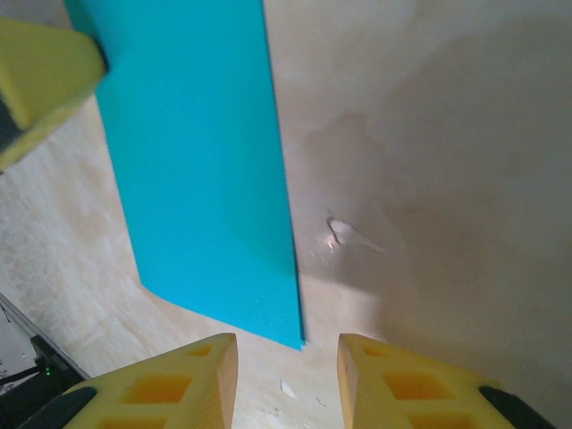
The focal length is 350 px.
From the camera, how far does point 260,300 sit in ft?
0.409

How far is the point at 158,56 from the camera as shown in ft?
0.372

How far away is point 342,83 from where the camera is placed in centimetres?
7.7

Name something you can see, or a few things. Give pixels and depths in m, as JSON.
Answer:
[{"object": "counter", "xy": [429, 161], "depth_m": 0.072}]

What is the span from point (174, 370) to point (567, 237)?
7.8 centimetres

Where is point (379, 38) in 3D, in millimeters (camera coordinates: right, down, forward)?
(18, -36, 69)

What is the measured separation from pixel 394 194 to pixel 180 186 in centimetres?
8.2

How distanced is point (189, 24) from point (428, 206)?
82 millimetres

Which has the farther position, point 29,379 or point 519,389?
point 29,379

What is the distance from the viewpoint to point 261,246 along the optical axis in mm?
114

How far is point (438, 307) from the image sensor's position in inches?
3.25

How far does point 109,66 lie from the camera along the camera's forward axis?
133mm

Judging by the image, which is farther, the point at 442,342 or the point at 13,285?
the point at 13,285

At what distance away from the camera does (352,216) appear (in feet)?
0.290

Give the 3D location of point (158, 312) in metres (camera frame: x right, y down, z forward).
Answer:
(-0.069, 0.051, 0.189)

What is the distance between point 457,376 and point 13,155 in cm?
15.8

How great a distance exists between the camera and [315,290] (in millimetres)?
107

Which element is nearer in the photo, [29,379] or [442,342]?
[442,342]
